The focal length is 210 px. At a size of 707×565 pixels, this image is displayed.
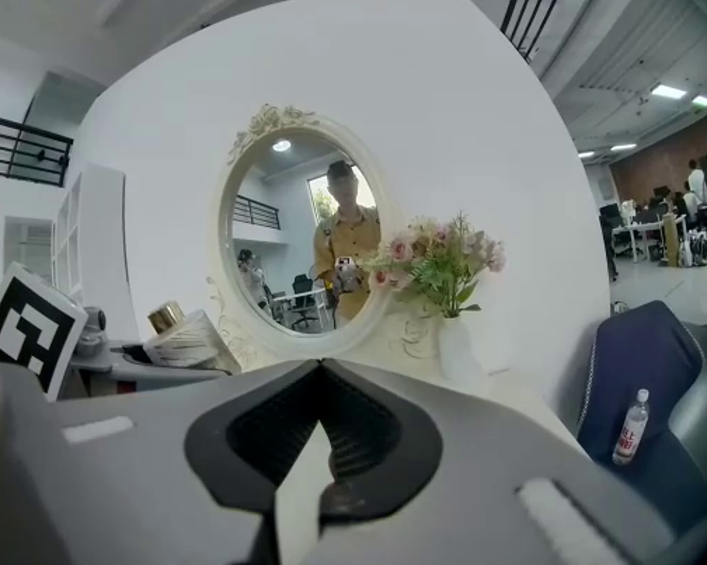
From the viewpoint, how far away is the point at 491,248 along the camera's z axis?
0.354 meters

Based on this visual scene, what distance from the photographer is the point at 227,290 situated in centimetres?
54.9

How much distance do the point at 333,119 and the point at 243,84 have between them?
402 mm

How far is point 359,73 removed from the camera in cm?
42.3

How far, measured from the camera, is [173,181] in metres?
0.563

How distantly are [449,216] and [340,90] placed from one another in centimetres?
44.0

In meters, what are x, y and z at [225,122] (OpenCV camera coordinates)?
(-0.406, -0.518, 0.490)

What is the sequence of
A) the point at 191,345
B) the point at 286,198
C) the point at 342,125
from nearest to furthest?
1. the point at 191,345
2. the point at 342,125
3. the point at 286,198

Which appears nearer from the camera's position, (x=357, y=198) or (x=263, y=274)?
(x=357, y=198)

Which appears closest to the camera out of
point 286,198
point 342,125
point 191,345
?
point 191,345

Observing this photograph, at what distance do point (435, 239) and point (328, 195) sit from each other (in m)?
0.293

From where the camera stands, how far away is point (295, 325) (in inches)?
22.05

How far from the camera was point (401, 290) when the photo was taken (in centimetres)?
36.6

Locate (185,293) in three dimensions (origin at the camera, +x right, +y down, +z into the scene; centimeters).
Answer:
(-57.3, 5.4, 59.6)

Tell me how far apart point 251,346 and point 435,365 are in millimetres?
488

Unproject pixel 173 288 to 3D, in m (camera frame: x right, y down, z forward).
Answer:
(-0.655, 0.038, 0.611)

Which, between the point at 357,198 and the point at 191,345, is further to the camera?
the point at 357,198

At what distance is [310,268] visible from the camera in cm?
53.8

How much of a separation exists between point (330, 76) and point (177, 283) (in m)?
0.849

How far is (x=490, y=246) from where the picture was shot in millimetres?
351

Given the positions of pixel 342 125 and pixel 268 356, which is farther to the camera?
pixel 268 356

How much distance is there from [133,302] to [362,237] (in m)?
1.141

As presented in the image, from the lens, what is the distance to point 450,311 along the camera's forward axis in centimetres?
38.4
